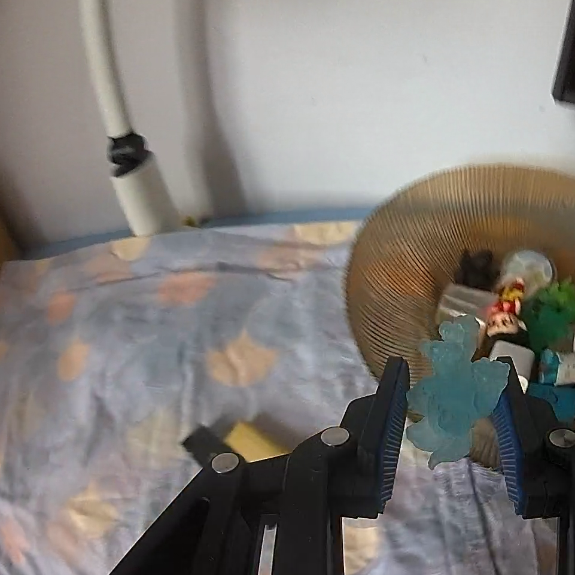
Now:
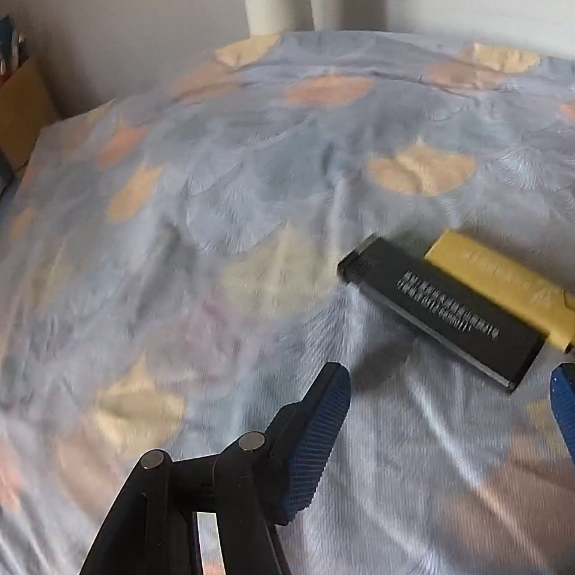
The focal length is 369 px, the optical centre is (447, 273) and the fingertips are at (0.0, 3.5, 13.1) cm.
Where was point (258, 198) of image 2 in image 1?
[144, 383]
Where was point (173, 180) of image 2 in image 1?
[96, 361]
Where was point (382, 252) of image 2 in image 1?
[202, 436]
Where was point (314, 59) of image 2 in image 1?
[176, 256]
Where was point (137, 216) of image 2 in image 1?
[77, 381]
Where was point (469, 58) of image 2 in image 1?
[293, 239]
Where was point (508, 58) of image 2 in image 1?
[326, 231]
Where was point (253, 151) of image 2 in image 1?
[139, 347]
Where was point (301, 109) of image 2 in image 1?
[166, 308]
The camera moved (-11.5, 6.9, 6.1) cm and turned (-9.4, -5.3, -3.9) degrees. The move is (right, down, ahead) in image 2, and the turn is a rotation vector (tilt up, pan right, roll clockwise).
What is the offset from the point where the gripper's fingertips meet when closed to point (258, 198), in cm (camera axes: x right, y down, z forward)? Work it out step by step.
Same point in image 1: (144, 383)
Lens distortion: too large to triangulate
Estimated depth: about 16.0 cm
Right of the camera: about -9.2 cm
Down from the camera: about -3.7 cm
From the fingertips = (right, down, depth) - fingertips = (-9.2, -3.7, 16.0) - (0.0, 3.5, 13.1) = (-9.2, -7.2, 2.9) cm
Between the fingers? no
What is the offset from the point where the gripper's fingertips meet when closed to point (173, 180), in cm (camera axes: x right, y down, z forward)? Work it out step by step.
Same point in image 1: (96, 361)
Lens distortion: too large to triangulate
Estimated depth: about 15.7 cm
Right of the camera: about -15.0 cm
Down from the camera: about -5.1 cm
From the fingertips = (right, down, depth) - fingertips = (-15.0, -5.1, 15.7) - (0.0, 3.5, 13.1) = (-15.0, -8.6, 2.6) cm
Between the fingers? no
